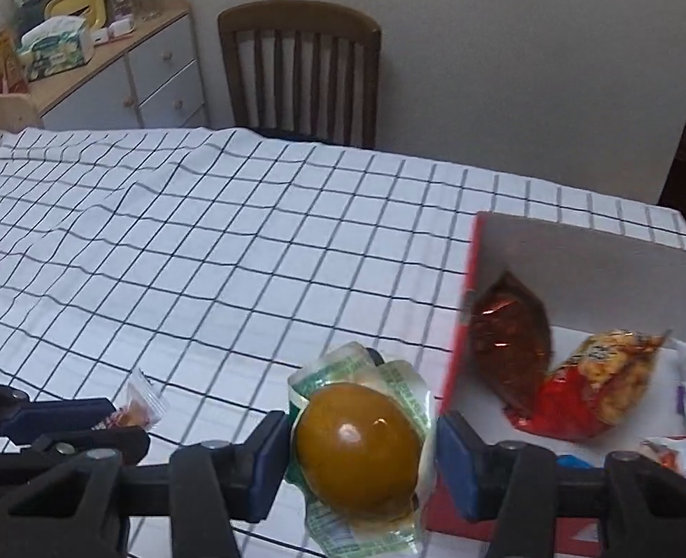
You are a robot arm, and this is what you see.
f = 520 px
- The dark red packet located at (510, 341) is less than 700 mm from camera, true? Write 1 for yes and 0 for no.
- 1
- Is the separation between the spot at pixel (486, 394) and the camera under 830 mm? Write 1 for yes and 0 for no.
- 1
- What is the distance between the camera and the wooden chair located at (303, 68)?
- 1209 mm
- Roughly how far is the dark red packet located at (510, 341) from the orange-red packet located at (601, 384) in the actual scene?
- 72 mm
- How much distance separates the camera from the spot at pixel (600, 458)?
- 328 mm
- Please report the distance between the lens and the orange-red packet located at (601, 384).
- 292 mm
